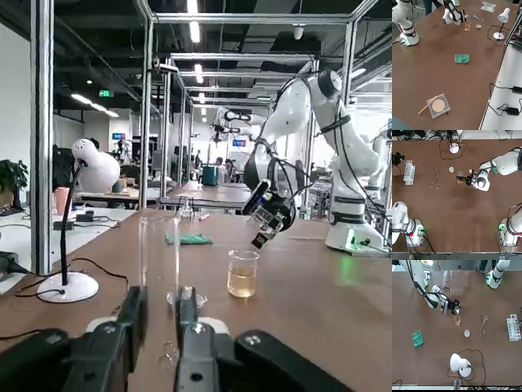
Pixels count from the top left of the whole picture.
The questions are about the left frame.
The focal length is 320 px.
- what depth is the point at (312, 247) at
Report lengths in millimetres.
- The point at (312, 247) sits about 1282 mm away.
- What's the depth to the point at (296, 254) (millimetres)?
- Approximately 1162 mm.
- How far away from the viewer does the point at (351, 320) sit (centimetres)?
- 68 cm or so.
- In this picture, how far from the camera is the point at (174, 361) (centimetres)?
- Roughly 14 cm from the viewpoint.
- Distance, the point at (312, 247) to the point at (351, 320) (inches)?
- It's about 24 in.
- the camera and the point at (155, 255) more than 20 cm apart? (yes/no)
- no
